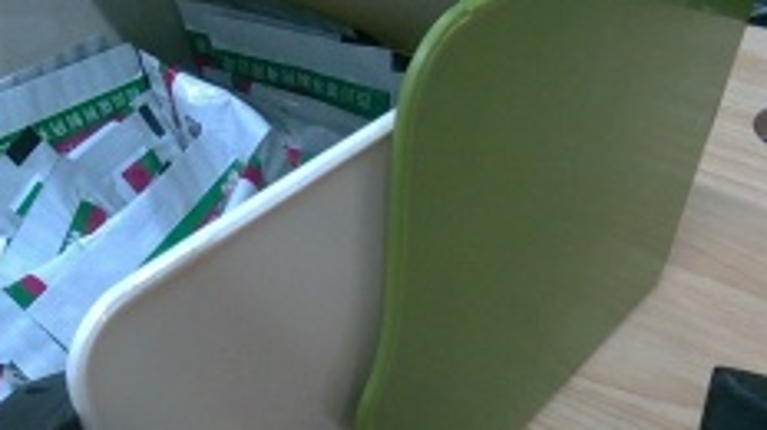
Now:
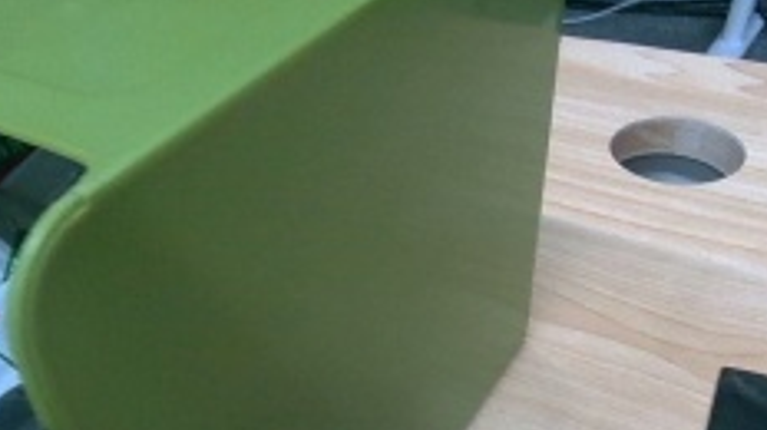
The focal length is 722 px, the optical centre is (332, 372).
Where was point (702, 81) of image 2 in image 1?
out of view
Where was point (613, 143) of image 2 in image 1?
[756, 121]
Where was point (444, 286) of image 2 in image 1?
[624, 194]
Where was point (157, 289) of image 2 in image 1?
[477, 105]
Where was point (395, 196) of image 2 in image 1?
[617, 92]
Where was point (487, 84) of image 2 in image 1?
[699, 13]
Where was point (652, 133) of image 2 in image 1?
out of view
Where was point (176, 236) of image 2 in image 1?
[499, 66]
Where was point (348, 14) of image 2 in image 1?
out of view
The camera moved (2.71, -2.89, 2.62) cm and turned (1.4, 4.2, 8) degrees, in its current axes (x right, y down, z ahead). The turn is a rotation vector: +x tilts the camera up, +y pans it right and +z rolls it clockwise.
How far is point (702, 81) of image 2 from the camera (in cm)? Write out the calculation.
Same point in image 1: out of view, so can't triangulate
Depth ≈ 31.8 cm
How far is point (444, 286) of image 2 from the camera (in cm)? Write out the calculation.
Same point in image 1: (624, 194)
Lens distortion: small
Without the rotation = (624, 194) rotated by (-1.4, -4.2, -8) degrees = (537, 183)
Parallax in y = 183 - 286 = -103 px
Pixels from centre = 183 - 372 = -189 px
Depth = (focal length × move down - pixels from centre × move ahead) / parallax = (722 × (-2.89) - (-189) × 2.62) / (-103) = (-2086.58 - (-495.18)) / (-103) = -1591.4 / (-103) = 15.5 cm
